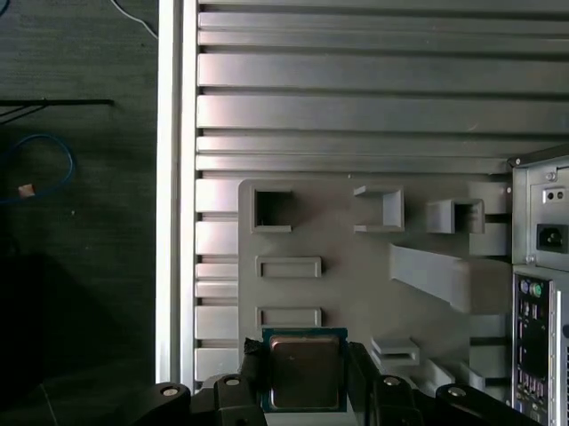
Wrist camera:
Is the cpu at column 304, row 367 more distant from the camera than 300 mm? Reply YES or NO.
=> NO
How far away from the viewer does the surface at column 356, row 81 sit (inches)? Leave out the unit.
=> 13.2
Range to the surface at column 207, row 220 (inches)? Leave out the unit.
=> 13.1
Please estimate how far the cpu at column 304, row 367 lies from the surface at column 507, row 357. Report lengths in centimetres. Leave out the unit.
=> 29.1
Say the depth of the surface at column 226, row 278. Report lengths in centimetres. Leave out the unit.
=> 33.3
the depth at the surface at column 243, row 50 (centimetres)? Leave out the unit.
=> 33.5
